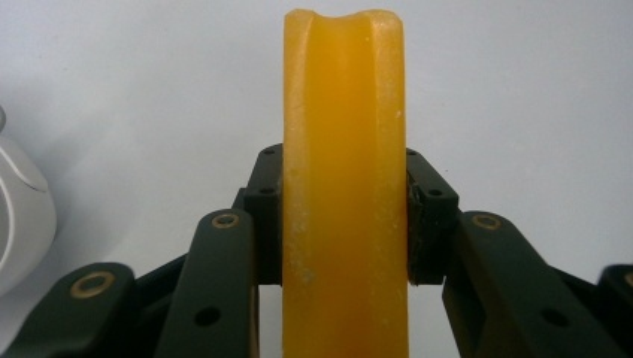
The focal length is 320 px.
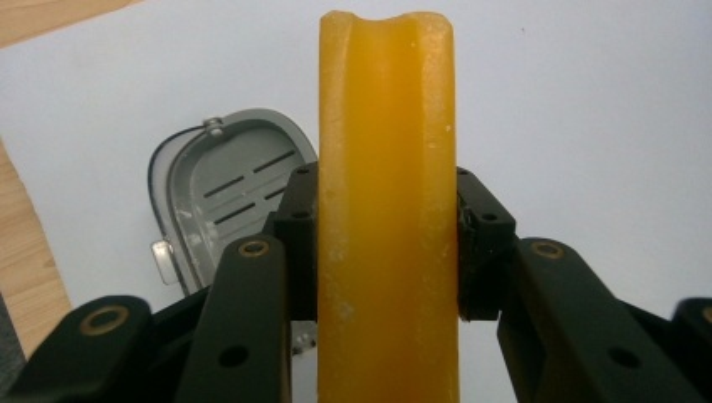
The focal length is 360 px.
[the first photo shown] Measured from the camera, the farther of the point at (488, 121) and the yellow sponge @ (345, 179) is the point at (488, 121).
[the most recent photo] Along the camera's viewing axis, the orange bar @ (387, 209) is 8.3 cm out.
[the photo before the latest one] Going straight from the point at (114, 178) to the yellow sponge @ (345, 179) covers 16.5 cm.
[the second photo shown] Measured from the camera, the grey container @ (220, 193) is 19.9 cm away.
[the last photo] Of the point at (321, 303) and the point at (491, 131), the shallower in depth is the point at (321, 303).
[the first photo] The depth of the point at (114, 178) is 18.9 cm.
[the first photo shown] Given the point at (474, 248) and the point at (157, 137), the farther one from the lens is the point at (157, 137).
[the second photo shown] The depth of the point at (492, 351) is 23.1 cm.
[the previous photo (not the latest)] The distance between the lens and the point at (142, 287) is 6.9 cm.
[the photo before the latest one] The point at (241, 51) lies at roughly 21.2 cm from the camera.
